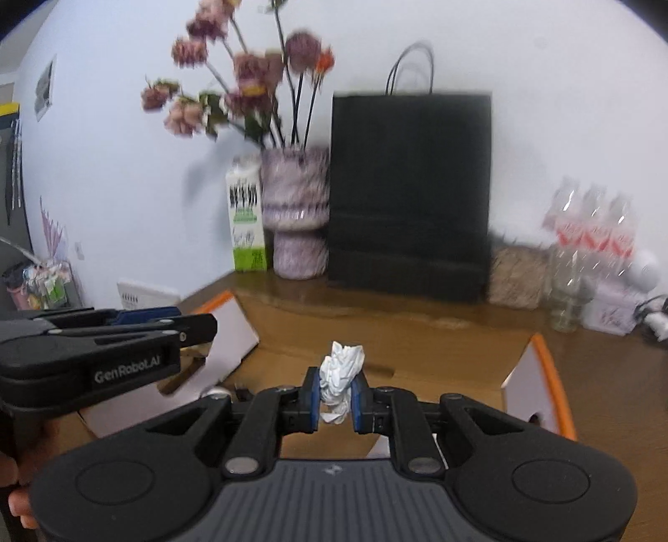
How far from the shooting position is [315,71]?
1.030 feet

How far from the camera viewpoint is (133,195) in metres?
0.83

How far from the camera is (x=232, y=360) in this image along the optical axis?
0.32m

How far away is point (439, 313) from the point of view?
17.49 inches

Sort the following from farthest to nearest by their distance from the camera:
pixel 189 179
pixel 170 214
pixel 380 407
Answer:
pixel 170 214 → pixel 189 179 → pixel 380 407

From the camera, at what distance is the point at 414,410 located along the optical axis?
8.3 centimetres

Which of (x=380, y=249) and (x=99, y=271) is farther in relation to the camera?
(x=99, y=271)

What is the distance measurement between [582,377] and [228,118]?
2.202 feet

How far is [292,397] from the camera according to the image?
0.10 m

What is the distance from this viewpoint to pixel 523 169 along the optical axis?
0.44 meters

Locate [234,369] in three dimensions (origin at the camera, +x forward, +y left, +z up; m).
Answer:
(0.330, 0.112, -0.076)

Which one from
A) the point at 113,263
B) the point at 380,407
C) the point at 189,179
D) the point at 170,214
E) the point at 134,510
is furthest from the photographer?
the point at 113,263

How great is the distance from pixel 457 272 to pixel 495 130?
27.3 centimetres

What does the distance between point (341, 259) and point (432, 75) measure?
38.3 cm

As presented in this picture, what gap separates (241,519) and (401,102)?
493mm

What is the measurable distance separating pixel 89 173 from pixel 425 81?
1.25 metres

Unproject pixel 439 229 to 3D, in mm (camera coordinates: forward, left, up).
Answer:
(439, -156, 107)

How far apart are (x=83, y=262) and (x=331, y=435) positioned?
5.111 ft

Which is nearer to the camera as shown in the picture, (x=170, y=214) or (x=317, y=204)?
(x=317, y=204)

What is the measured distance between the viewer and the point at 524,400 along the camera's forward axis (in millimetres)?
222

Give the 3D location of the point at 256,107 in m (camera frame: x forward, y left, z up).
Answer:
(0.389, 0.116, 0.289)

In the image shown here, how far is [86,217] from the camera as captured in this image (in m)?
1.01

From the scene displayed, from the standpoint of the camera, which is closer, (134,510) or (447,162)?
(134,510)
